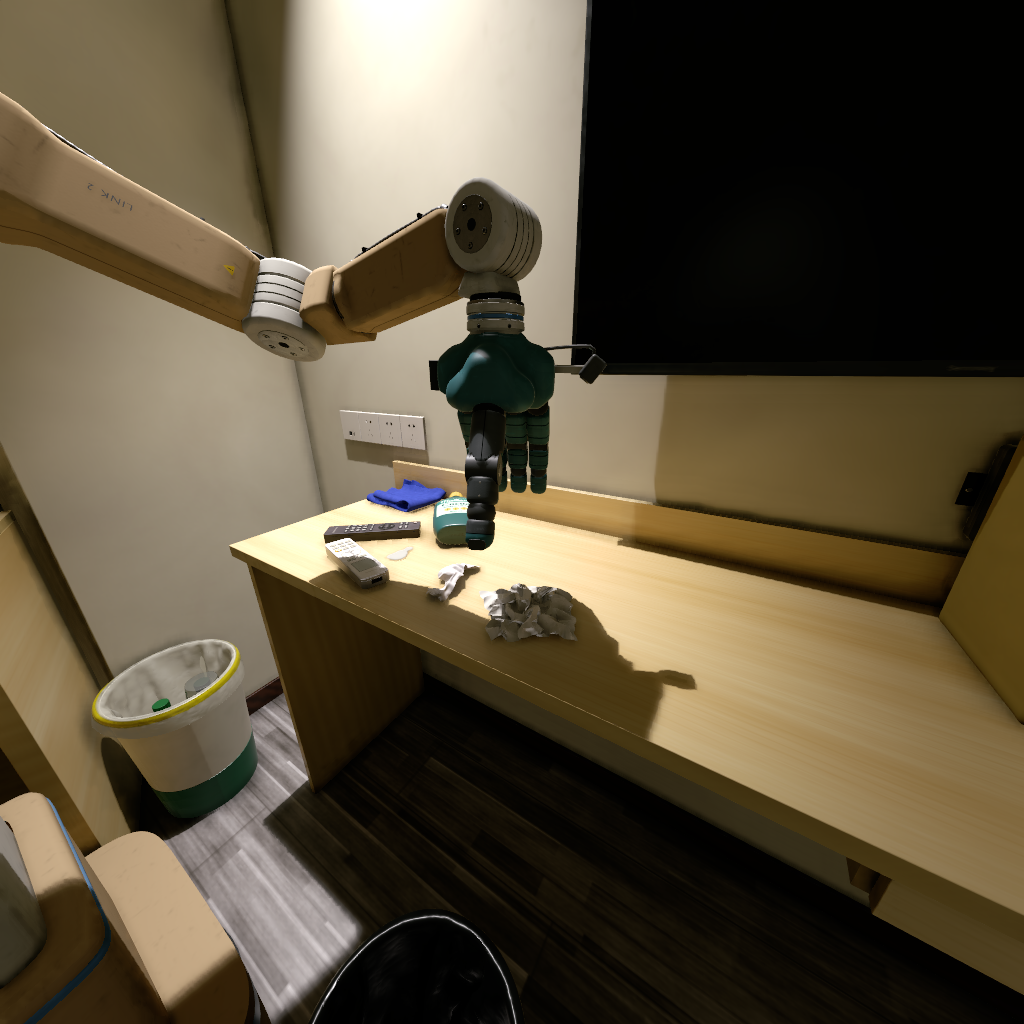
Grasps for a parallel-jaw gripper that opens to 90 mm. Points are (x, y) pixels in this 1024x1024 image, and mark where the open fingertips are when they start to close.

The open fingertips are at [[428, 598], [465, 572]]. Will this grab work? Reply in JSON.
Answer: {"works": true}

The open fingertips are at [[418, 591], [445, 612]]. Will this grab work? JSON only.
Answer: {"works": false, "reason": "slips"}

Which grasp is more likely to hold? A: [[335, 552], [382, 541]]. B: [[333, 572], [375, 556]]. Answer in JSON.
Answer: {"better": "B", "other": "finger_hits_object"}

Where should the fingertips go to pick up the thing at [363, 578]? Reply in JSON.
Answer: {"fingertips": [[324, 566], [375, 554]]}

